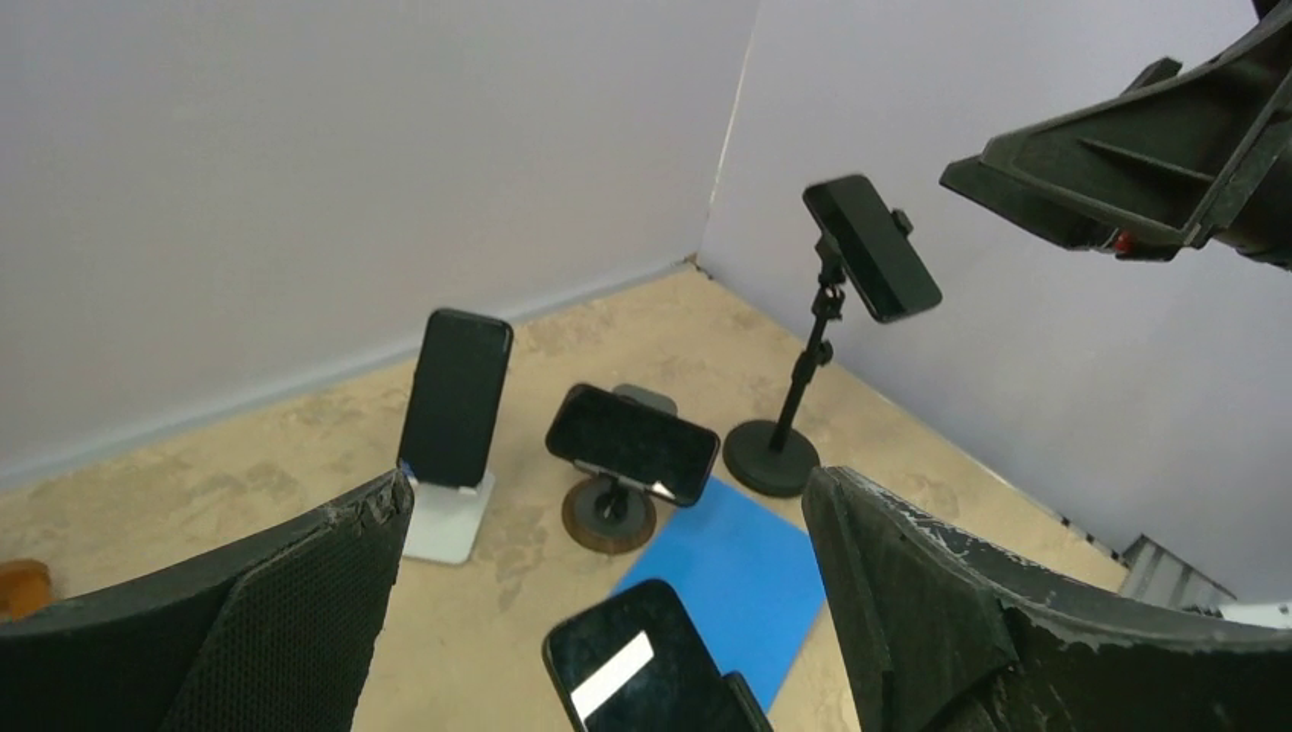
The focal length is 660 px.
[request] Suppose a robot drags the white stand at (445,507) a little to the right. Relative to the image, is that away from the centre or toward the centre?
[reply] toward the centre
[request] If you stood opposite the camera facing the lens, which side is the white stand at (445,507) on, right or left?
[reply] right
